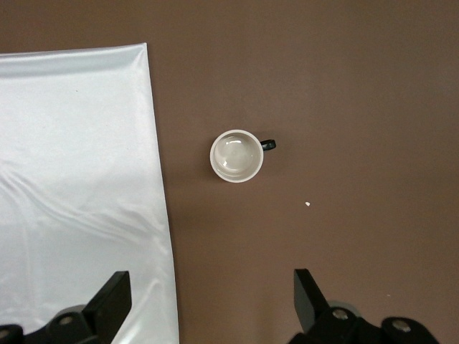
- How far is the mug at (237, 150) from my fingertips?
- 41.6 cm
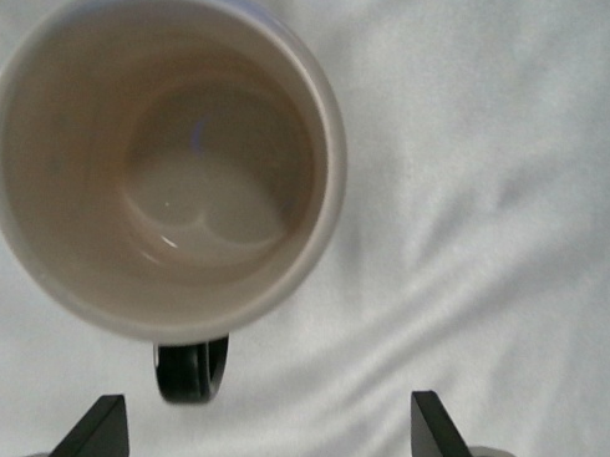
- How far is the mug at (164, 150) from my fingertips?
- 10.4 cm
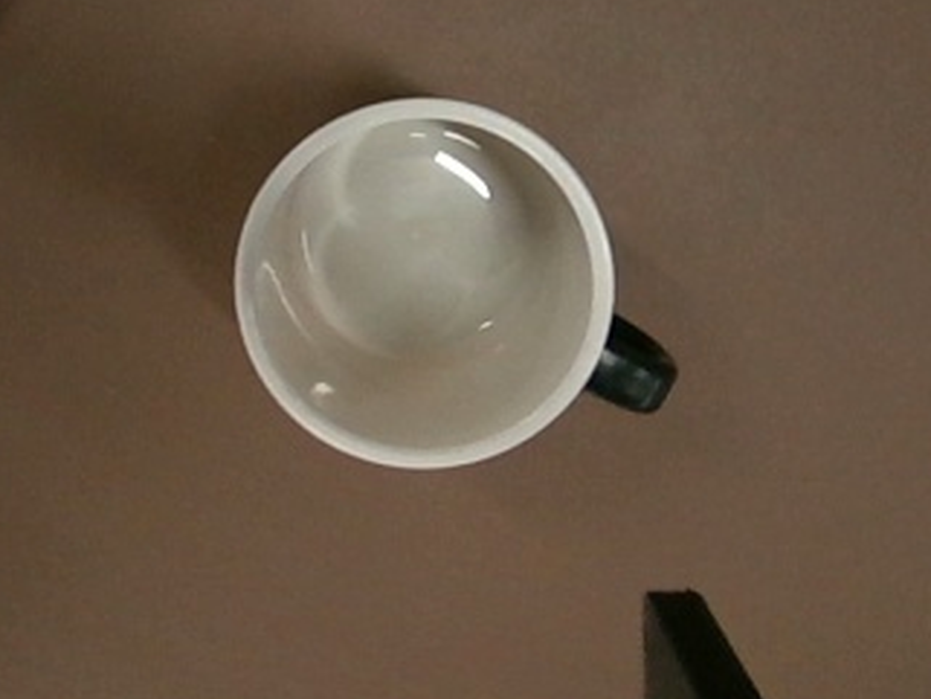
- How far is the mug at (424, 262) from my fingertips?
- 20.0 cm
